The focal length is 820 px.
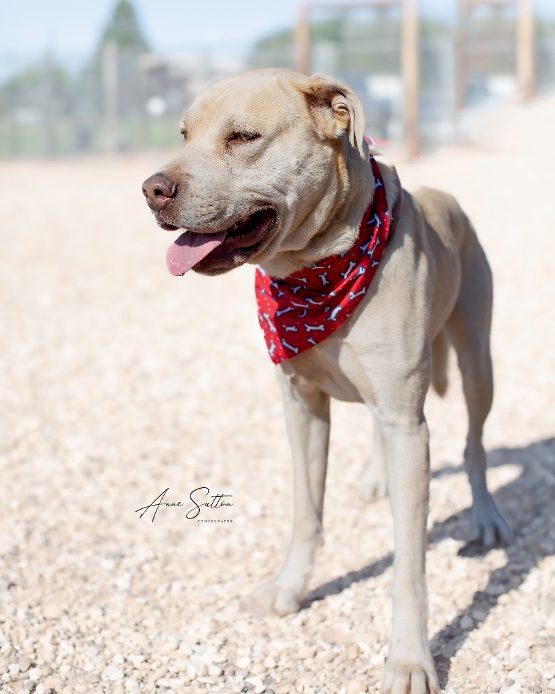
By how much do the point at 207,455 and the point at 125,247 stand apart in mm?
5979

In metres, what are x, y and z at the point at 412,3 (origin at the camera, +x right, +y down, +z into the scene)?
(2.33, -5.94, 14.22)

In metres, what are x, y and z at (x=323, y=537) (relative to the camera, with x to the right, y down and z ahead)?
(0.19, 0.79, 3.41)

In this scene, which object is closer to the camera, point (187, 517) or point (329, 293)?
point (329, 293)

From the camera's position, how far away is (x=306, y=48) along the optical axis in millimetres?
15797

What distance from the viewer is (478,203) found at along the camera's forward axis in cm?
1016

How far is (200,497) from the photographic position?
14.3 feet

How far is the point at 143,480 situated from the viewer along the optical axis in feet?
15.0

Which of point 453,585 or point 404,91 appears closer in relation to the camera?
point 453,585

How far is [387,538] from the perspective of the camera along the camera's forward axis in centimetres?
395

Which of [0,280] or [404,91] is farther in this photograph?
[404,91]

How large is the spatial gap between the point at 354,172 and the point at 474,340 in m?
1.17

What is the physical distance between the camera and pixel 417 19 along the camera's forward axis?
1502 centimetres

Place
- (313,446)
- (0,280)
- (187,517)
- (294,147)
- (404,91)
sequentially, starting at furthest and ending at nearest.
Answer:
(404,91), (0,280), (187,517), (313,446), (294,147)

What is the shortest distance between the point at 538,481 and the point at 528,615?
134 centimetres

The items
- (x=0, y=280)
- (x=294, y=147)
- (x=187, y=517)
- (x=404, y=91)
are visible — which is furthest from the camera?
(x=404, y=91)

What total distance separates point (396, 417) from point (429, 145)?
12951 millimetres

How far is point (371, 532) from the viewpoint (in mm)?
4012

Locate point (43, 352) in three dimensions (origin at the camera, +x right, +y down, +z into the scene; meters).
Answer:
(-1.95, 0.04, 6.84)

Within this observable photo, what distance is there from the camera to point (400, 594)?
2.82 metres

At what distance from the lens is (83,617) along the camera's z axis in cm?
329

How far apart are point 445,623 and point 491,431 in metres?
2.12

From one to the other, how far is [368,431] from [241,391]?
112 centimetres
